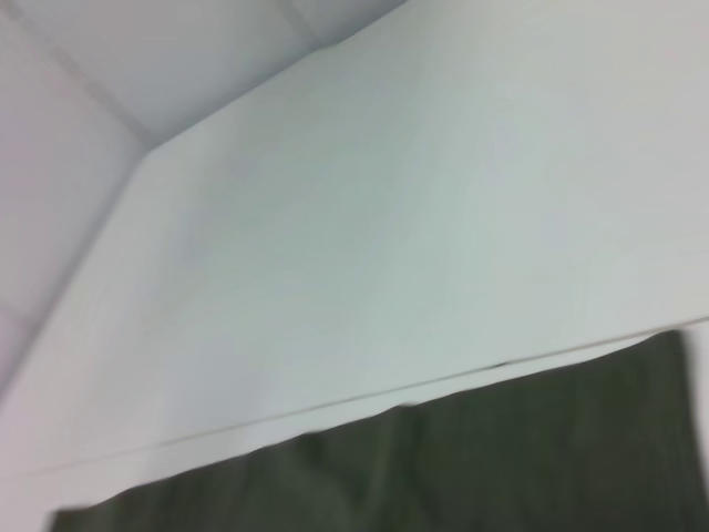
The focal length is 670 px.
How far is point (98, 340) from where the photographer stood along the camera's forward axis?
0.756 metres

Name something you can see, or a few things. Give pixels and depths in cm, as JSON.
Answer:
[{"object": "shirt", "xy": [444, 466], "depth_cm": 37.1}]

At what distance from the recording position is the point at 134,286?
79.3 centimetres

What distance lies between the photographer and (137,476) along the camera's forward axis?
21.20 inches

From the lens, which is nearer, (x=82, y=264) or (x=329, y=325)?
(x=329, y=325)

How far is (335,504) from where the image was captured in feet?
1.312

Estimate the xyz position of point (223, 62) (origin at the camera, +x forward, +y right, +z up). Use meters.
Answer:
(0.997, -0.204, 0.305)

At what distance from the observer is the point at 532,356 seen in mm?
384

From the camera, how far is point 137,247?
86.7 centimetres

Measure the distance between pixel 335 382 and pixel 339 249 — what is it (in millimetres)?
145

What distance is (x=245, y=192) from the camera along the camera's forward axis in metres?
0.779

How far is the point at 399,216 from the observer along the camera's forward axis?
1.825ft

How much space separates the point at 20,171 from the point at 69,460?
53.5 cm

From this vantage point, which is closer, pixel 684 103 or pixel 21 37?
pixel 684 103

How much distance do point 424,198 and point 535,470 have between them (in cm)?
26.8

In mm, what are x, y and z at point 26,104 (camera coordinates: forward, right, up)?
(1011, -499, 245)

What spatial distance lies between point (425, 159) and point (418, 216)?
7.4 cm

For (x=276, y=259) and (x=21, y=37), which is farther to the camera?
(x=21, y=37)
